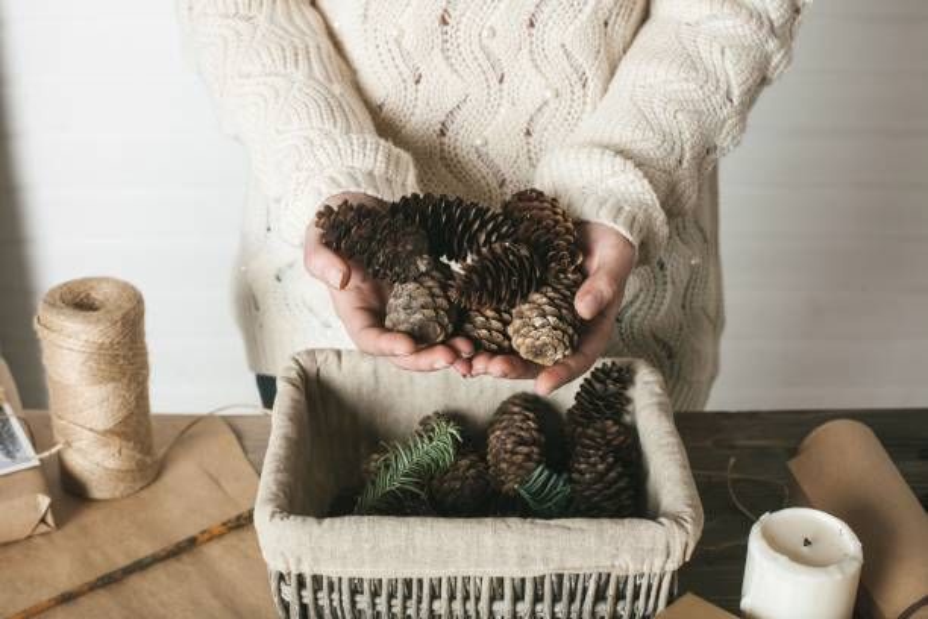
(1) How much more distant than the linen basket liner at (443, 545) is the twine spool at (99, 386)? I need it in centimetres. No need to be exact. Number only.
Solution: 23
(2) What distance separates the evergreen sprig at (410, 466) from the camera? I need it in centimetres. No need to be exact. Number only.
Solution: 102
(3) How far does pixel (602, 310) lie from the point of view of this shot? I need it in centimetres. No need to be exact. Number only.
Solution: 105
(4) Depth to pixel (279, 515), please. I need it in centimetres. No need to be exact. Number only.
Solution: 91
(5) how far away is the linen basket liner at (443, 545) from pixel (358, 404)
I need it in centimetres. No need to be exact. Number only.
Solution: 20
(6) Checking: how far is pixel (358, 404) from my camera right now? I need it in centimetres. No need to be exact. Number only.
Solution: 109
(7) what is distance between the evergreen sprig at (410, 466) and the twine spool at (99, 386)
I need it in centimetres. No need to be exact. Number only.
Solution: 26
